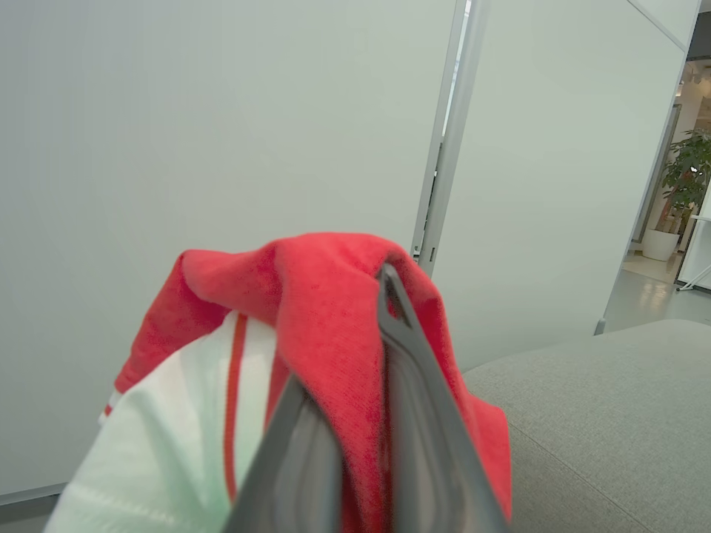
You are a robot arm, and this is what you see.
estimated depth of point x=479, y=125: 80.8 centimetres
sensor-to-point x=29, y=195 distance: 45.1 centimetres
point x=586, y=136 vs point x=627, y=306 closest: point x=586, y=136
